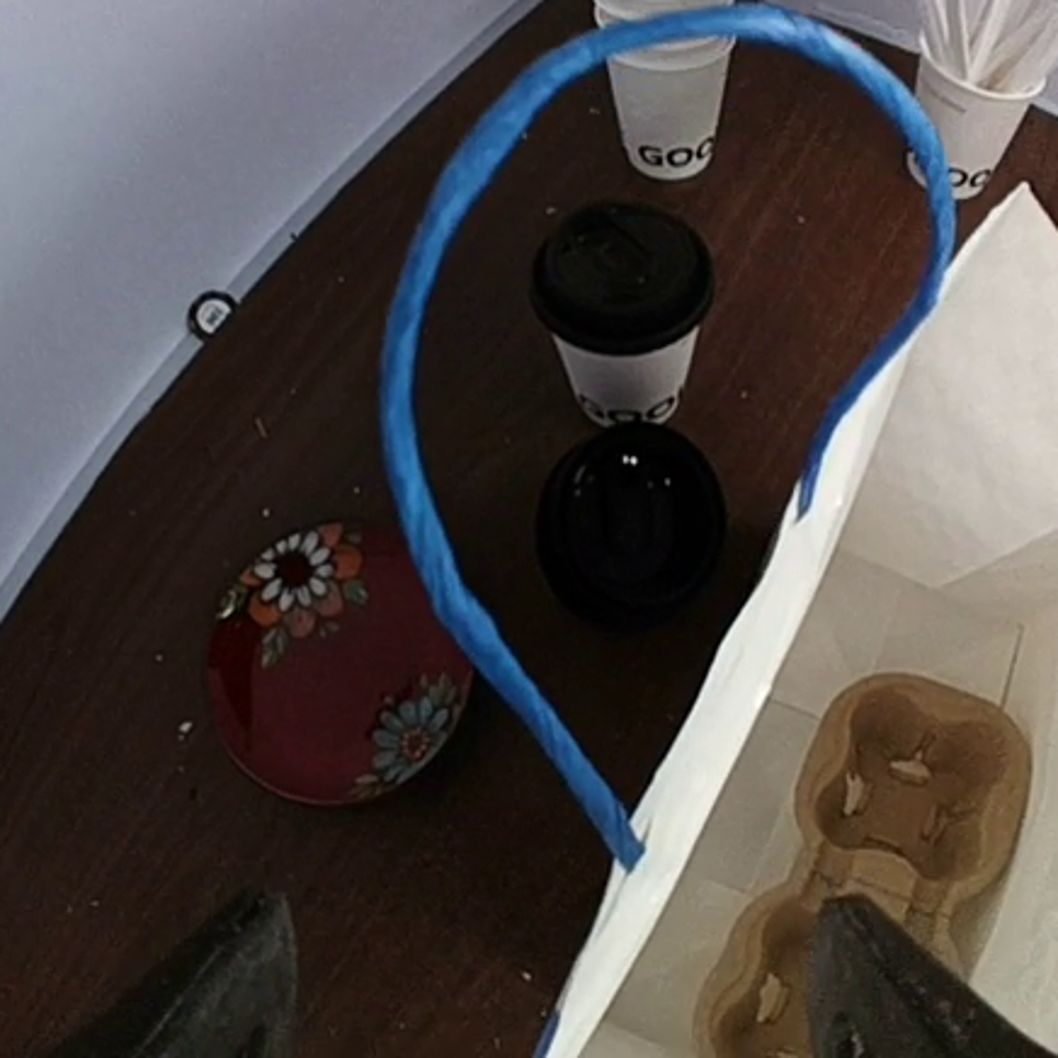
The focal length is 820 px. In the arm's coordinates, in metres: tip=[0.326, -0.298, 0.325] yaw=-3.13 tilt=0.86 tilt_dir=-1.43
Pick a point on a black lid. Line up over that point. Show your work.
Black lid: pixel (622, 275)
Spot straight below the gripper: (640, 884)
Offset right in the image ≈ 0.007 m, after correcting for the viewing angle (in raw pixels, the point is left of the landing spot)
Offset up in the image ≈ 0.263 m
Image right, in the arm's axes = (cos(yaw), sin(yaw)) = (cos(-3.13), sin(-3.13)) = (-1.000, -0.012)
Image up, in the arm's axes = (-sin(yaw), cos(yaw)) = (0.012, -1.000)
Move = offset right · image right + offset up · image up = 0.007 · (-1.000, -0.012) + 0.263 · (0.012, -1.000) = (-0.004, -0.263) m
New position = tip + move = (0.326, -0.298) + (-0.004, -0.263) = (0.322, -0.561) m
Distance to move = √((-0.004)² + (-0.263)²) = 0.263 m
Already lined up (within 0.02 m)? 0.263 ≥ 0.02, so no
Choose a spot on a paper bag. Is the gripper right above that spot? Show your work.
Paper bag: pixel (1025, 537)
Spot straight below the gripper: (640, 884)
Offset right in the image ≈ 0.143 m
Offset up in the image ≈ 0.106 m
Image right, in the arm's axes = (cos(yaw), sin(yaw)) = (cos(-3.13), sin(-3.13)) = (-1.000, -0.012)
Image up, in the arm's axes = (-sin(yaw), cos(yaw)) = (0.012, -1.000)
Move = offset right · image right + offset up · image up = 0.143 · (-1.000, -0.012) + 0.106 · (0.012, -1.000) = (-0.142, -0.108) m
New position = tip + move = (0.326, -0.298) + (-0.142, -0.108) = (0.184, -0.406) m
Distance to move = √((-0.142)² + (-0.108)²) = 0.178 m
Lined up (within 0.02 m)? 0.178 ≥ 0.02, so no
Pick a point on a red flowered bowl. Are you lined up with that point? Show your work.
Red flowered bowl: pixel (340, 683)
Spot straight below the gripper: (640, 884)
Offset right in the image ≈ -0.158 m
Offset up in the image ≈ 0.104 m
Image right, in the arm's axes = (cos(yaw), sin(yaw)) = (cos(-3.13), sin(-3.13)) = (-1.000, -0.012)
Image up, in the arm's axes = (-sin(yaw), cos(yaw)) = (0.012, -1.000)
Move = offset right · image right + offset up · image up = -0.158 · (-1.000, -0.012) + 0.104 · (0.012, -1.000) = (0.159, -0.102) m
New position = tip + move = (0.326, -0.298) + (0.159, -0.102) = (0.485, -0.400) m
Distance to move = √(0.159² + (-0.102)²) = 0.189 m
Lined up (within 0.02 m)? 0.189 ≥ 0.02, so no
